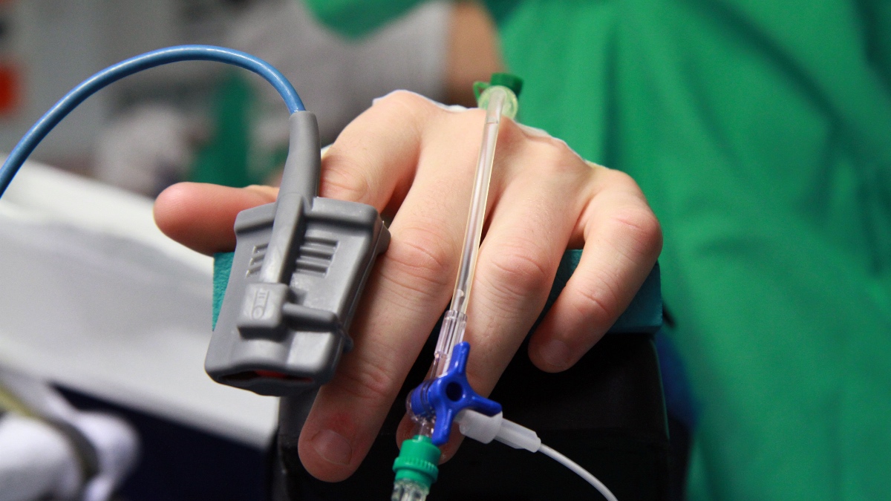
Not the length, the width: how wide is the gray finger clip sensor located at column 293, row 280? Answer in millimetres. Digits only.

29

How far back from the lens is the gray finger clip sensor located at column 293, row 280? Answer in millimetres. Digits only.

180

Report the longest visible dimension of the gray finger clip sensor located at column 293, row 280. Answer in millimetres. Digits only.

63

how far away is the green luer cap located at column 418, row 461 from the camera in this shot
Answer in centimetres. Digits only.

17.0

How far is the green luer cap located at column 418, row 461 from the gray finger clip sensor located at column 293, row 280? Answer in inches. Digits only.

1.9

